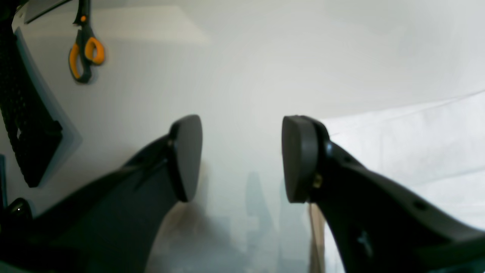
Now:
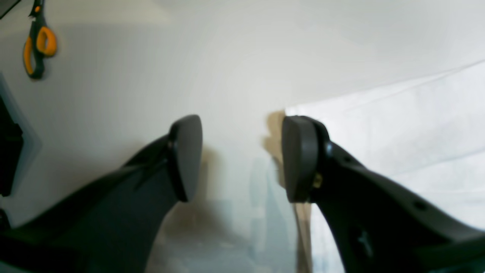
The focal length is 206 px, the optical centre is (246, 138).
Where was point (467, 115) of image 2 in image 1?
[470, 137]
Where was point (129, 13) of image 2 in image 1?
[171, 32]
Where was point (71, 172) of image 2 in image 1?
[103, 168]
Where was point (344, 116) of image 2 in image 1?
[360, 132]
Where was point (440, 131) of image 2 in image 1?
[446, 149]
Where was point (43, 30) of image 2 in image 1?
[92, 40]
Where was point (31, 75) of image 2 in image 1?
[77, 79]
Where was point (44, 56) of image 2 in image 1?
[91, 63]
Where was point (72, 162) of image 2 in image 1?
[105, 158]
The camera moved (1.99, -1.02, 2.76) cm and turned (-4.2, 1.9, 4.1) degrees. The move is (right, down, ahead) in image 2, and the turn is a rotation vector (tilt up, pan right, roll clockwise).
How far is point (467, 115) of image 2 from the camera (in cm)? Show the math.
Match in image 1: (470, 137)
Lens distortion: too large to triangulate
Depth ≈ 15.6 cm
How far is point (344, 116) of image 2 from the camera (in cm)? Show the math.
Match in image 1: (360, 132)
Lens distortion: small
Without the rotation = (360, 132) rotated by (4.2, -1.9, -4.1) degrees = (351, 109)
Shift in x = 351 - 344 = 7 px, too small to triangulate
Depth ≈ 18.6 cm
